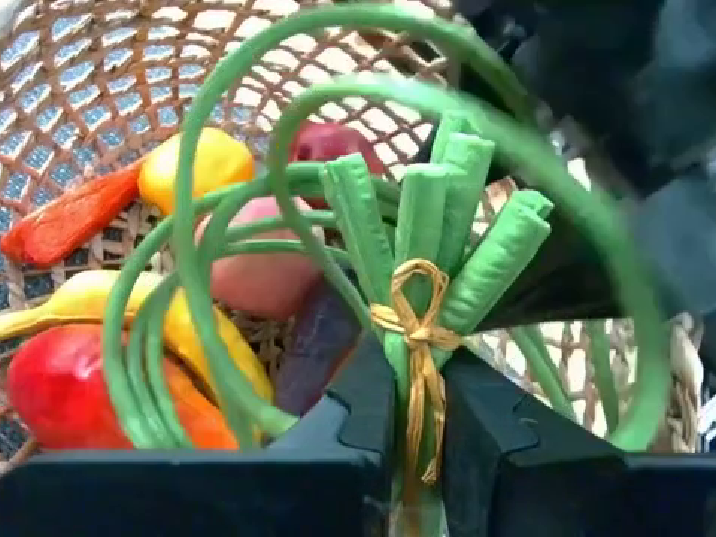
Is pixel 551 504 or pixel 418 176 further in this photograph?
pixel 418 176

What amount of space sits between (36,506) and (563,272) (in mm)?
142

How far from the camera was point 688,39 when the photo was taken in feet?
0.35

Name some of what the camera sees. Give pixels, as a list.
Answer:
- gold tie (413, 322)
- banana (178, 322)

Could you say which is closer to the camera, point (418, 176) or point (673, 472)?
point (673, 472)

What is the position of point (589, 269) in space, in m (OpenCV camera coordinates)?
(0.070, 0.000, 0.143)

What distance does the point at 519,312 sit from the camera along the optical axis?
0.15 metres

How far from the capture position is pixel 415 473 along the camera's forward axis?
0.09 m

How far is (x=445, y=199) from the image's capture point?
93 millimetres

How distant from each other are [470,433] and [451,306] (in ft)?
0.10

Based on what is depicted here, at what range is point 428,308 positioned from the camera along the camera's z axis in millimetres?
93

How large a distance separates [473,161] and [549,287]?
0.234ft

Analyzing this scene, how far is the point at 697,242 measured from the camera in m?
0.12

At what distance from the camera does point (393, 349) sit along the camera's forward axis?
0.296 ft

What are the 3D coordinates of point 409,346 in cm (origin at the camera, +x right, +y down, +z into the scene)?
(1.0, 1.5, 9.1)

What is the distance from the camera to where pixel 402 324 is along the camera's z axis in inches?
3.66

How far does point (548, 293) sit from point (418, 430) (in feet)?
0.27

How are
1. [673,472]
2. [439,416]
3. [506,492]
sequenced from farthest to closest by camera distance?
[439,416] → [506,492] → [673,472]
